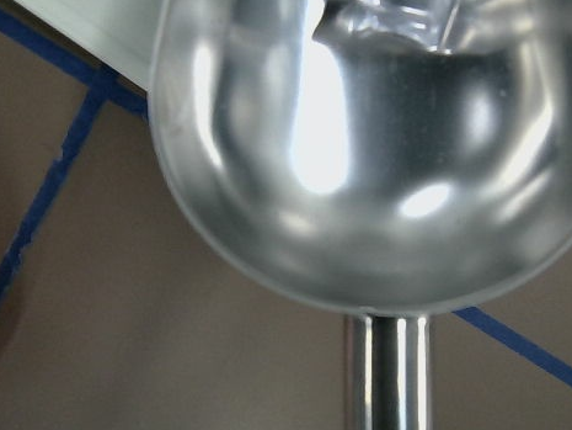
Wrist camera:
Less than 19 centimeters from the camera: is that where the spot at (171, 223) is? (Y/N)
N
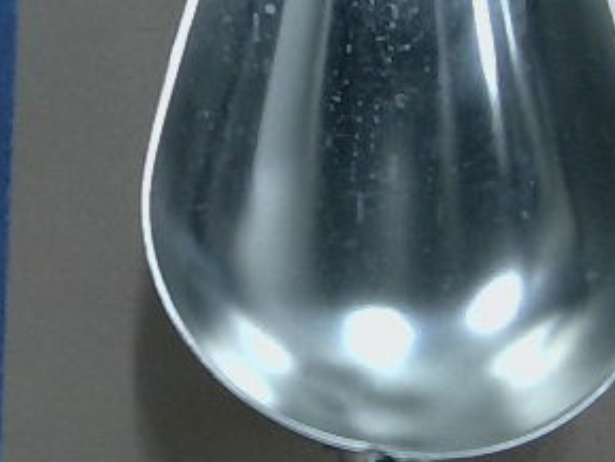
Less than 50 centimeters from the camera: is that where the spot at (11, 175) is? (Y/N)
Y
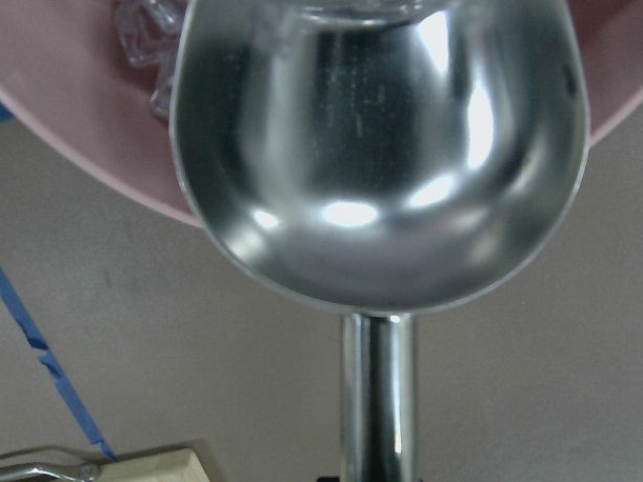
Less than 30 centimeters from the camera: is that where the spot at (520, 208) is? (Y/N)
Y
